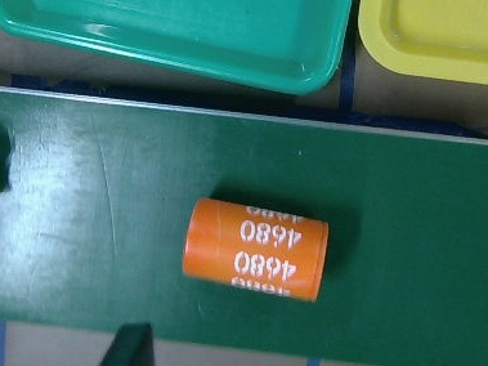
Check the distance from my fingertips to the labelled orange cylinder located at column 246, row 246. In meters, please. Reply in plain English.
Measured at the fingertips, my distance to the labelled orange cylinder located at column 246, row 246 is 0.194m.
